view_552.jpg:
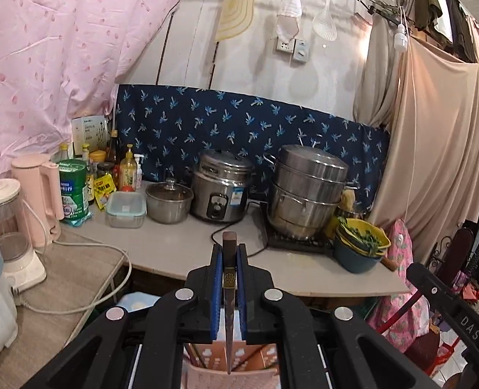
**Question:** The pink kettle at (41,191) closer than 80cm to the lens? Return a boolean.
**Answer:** True

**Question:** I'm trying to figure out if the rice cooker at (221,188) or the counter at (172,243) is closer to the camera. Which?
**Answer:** counter

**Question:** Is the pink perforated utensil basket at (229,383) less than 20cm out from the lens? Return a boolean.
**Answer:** False

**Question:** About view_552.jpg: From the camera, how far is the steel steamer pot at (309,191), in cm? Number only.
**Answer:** 74.8

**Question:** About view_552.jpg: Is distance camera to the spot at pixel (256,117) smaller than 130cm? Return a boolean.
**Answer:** True

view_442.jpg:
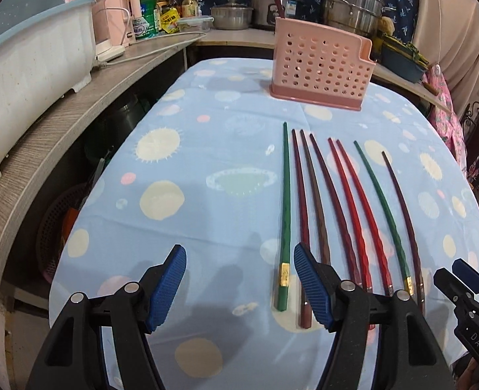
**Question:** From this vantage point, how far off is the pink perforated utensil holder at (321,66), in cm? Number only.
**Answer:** 26.8

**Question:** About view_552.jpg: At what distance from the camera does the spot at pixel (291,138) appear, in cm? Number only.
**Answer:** 105.0

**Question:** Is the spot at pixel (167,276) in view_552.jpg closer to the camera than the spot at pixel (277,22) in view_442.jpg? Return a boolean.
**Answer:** False

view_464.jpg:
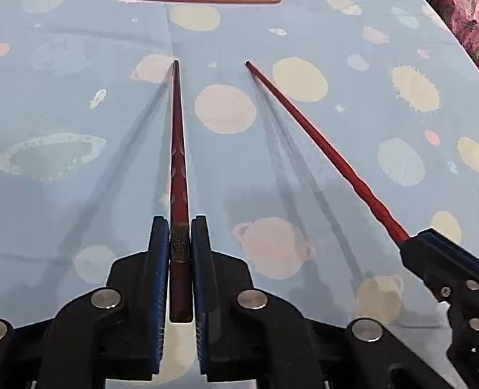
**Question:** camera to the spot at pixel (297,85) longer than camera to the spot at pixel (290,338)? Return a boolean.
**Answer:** True

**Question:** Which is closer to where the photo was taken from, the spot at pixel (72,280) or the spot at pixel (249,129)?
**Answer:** spot at pixel (72,280)

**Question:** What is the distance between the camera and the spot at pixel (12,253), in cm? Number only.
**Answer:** 18.6

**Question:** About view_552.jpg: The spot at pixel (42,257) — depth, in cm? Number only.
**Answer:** 42.3

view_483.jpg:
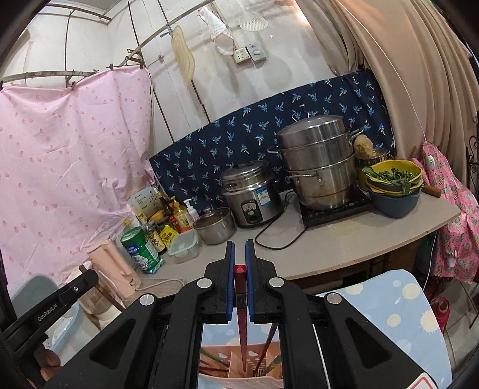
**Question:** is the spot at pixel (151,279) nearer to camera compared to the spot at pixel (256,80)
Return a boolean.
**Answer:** True

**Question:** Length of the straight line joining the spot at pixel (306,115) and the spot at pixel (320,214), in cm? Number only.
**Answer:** 52.1

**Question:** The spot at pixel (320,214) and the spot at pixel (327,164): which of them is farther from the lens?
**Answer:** spot at pixel (320,214)

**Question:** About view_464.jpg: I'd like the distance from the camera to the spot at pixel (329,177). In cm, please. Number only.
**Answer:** 26.8

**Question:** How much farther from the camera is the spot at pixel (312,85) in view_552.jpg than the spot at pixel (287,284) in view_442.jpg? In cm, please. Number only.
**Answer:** 91.8

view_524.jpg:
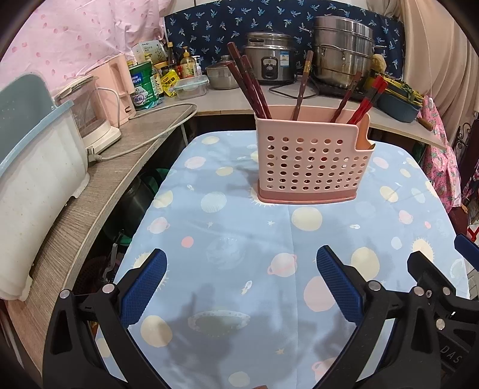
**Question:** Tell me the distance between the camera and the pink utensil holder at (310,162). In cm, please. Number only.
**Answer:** 24.1

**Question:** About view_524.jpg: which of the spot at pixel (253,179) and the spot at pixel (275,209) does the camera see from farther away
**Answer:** spot at pixel (253,179)

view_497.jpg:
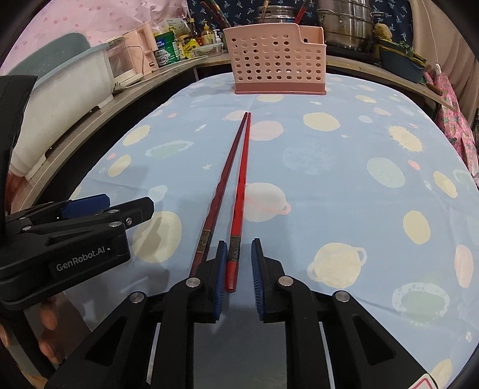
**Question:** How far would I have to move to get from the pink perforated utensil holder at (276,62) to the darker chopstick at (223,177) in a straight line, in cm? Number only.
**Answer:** 26.0

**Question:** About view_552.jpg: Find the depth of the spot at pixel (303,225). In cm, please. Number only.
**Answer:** 79.2

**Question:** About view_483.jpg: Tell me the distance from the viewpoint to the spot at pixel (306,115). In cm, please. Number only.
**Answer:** 82.6

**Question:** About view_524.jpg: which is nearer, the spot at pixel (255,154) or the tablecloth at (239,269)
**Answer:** tablecloth at (239,269)

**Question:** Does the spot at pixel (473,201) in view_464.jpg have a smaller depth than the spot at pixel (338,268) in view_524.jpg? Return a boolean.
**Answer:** False

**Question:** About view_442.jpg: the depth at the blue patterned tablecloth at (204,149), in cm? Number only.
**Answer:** 24.1

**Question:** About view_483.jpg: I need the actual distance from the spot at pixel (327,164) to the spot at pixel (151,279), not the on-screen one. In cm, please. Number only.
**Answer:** 80.6

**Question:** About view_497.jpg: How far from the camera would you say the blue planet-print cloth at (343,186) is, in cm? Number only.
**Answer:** 14.9

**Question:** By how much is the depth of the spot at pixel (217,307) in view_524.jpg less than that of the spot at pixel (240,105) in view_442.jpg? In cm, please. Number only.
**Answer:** 10.9

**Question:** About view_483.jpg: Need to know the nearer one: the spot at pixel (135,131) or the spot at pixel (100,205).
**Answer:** spot at pixel (100,205)

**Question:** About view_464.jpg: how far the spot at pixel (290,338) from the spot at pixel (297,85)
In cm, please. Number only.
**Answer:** 27.1

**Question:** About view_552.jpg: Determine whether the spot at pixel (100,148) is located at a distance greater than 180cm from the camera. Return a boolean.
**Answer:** False

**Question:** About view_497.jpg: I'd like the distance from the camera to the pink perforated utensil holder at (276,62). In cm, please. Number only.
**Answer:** 26.5

